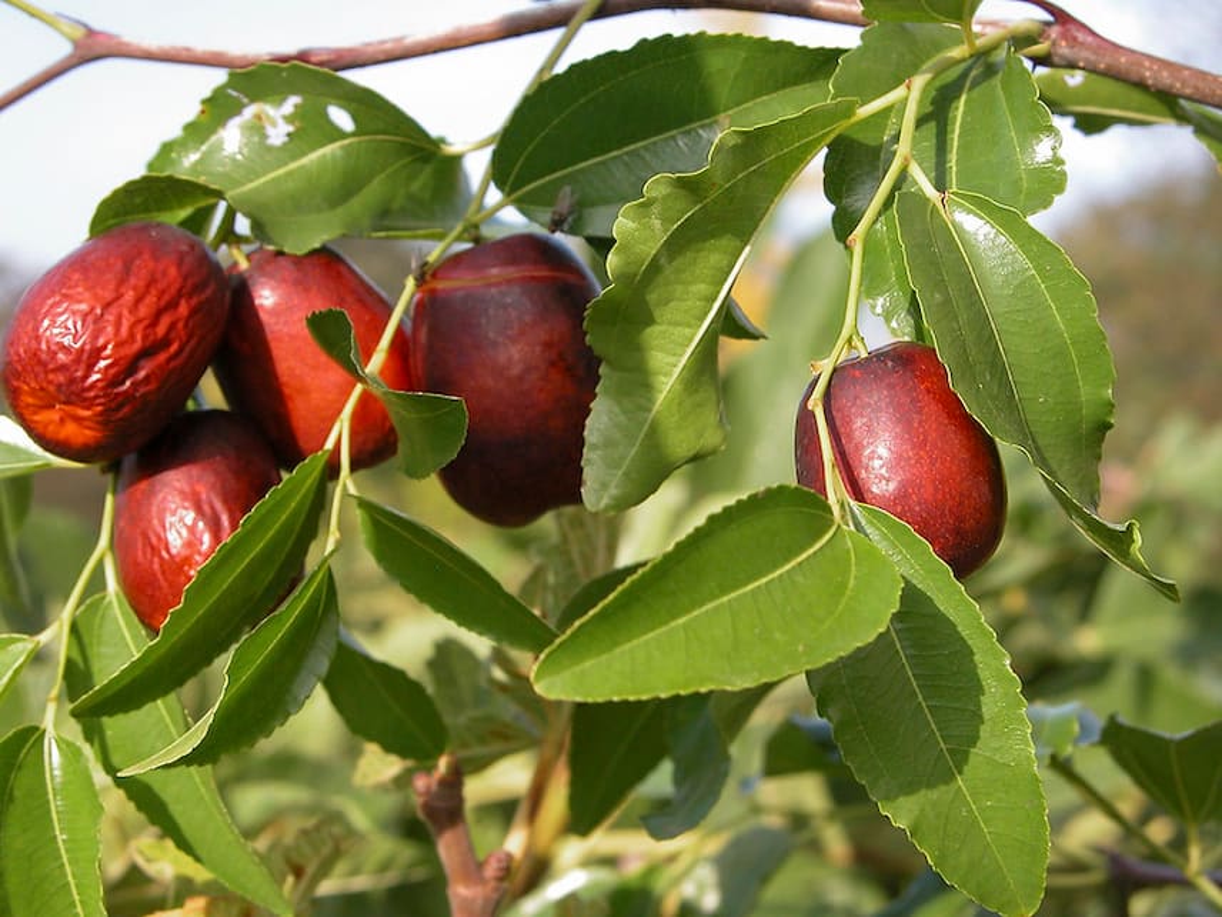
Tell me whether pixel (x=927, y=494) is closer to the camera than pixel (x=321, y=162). yes
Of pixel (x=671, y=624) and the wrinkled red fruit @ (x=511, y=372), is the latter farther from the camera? yes
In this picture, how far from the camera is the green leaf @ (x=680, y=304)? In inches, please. 9.4 in
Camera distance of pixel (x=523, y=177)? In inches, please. 10.7 in
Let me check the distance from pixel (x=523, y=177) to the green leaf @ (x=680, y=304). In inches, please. 1.7 in
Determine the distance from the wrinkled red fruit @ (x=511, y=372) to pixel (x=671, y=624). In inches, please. 2.2 in
